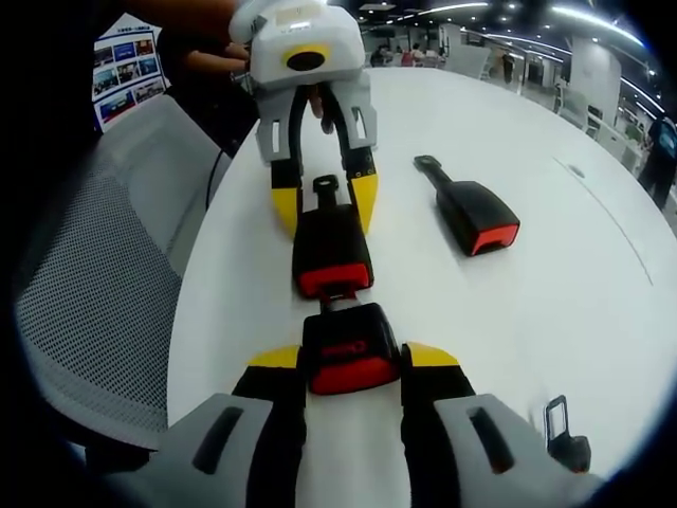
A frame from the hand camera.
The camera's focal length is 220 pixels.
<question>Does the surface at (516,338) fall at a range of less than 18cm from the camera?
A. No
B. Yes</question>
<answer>B. Yes</answer>
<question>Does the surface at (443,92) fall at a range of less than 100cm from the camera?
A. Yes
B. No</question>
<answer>A. Yes</answer>
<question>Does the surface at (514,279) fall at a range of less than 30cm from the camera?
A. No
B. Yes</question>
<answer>B. Yes</answer>
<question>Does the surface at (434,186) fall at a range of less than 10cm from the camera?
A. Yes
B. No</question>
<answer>B. No</answer>
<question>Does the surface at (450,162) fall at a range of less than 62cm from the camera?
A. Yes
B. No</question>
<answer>A. Yes</answer>
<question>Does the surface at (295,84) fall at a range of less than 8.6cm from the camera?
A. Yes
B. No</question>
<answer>B. No</answer>
